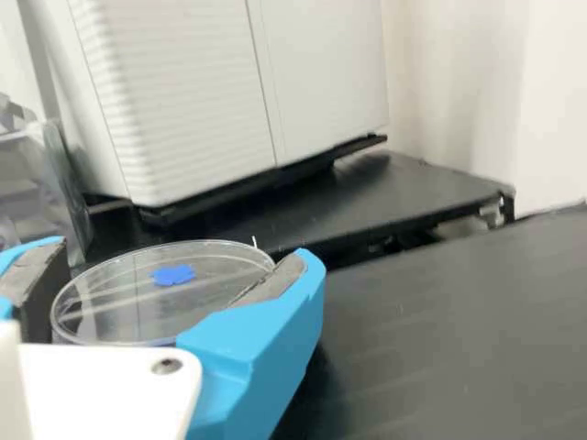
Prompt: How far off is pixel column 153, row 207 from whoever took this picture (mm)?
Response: 336 mm

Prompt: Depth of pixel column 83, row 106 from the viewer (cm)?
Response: 34 cm

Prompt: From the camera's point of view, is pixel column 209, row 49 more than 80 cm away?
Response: Nope

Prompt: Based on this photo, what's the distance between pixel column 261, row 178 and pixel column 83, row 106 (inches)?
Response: 6 in

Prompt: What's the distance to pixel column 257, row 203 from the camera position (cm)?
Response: 41 cm

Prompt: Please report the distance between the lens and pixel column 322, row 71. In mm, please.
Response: 414 mm

